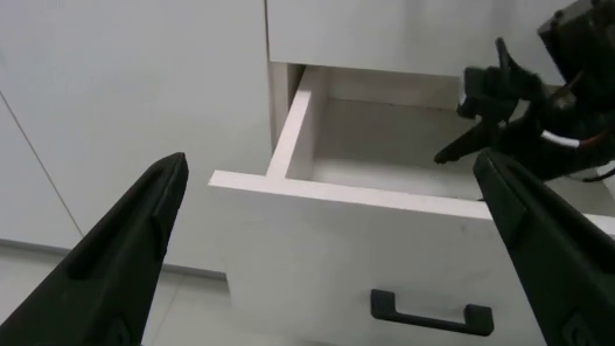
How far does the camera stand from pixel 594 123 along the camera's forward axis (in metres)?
0.291

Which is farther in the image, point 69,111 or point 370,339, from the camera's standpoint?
point 69,111

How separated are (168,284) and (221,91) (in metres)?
0.468

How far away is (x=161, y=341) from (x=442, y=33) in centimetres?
67.5

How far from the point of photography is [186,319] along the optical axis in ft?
2.351

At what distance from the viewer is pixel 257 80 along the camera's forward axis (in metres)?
0.449

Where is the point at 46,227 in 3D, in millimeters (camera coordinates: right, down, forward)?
(-478, 99, 695)

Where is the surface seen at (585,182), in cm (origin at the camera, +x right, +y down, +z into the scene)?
(27.5, 1.0, 38.1)

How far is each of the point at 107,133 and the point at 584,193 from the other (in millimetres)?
576

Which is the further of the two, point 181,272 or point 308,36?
point 181,272

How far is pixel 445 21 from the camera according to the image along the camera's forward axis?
0.383 meters

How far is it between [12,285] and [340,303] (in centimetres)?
80.5

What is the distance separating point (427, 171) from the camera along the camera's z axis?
55.7 cm

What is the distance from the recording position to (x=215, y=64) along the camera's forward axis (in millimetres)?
445

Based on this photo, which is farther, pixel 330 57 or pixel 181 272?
pixel 181 272

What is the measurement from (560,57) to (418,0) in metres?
0.143

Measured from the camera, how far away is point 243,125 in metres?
0.490

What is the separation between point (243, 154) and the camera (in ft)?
1.701

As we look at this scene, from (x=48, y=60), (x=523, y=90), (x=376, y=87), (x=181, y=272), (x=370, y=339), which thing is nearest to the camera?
(x=523, y=90)

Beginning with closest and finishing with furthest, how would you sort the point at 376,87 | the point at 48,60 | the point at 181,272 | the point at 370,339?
the point at 370,339
the point at 48,60
the point at 376,87
the point at 181,272

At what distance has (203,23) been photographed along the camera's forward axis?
0.418 metres

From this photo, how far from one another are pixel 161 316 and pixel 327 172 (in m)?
0.445

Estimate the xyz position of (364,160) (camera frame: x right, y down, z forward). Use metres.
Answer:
(0.084, -0.018, 0.572)
